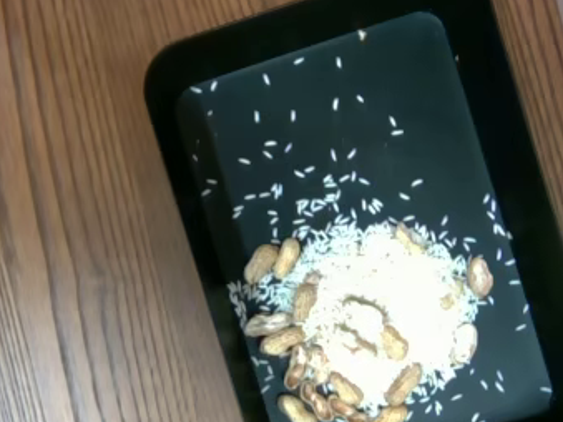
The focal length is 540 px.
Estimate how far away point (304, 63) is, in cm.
32.0
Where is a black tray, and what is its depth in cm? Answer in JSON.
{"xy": [430, 39], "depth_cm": 31.5}
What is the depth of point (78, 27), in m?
0.33
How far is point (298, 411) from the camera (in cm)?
32.2
